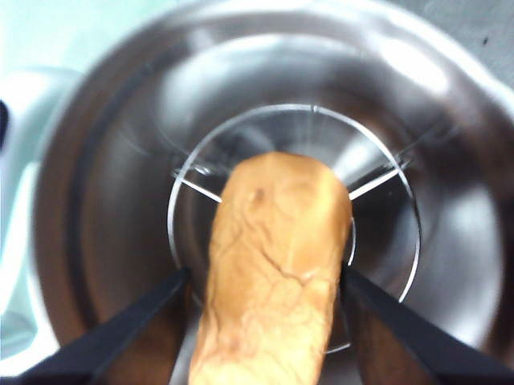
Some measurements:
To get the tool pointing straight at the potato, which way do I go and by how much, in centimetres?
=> 0.2 right / 1.3 up
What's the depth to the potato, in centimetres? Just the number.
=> 10.6
